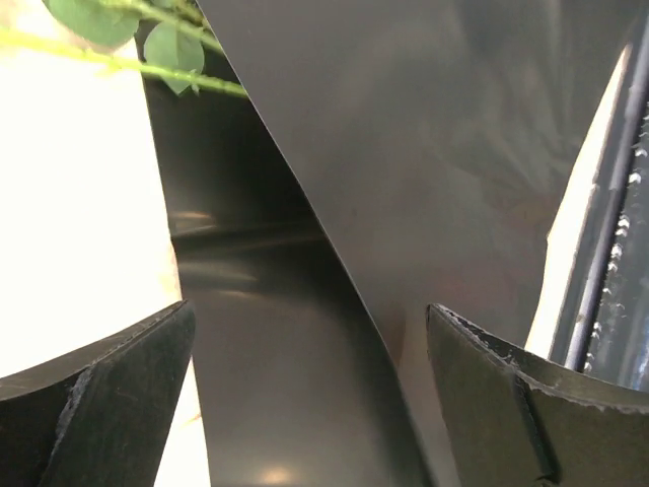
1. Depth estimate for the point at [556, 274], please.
322 mm
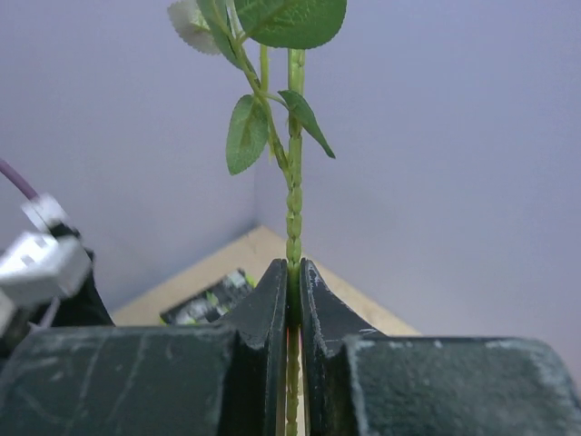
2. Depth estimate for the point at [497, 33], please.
422 mm
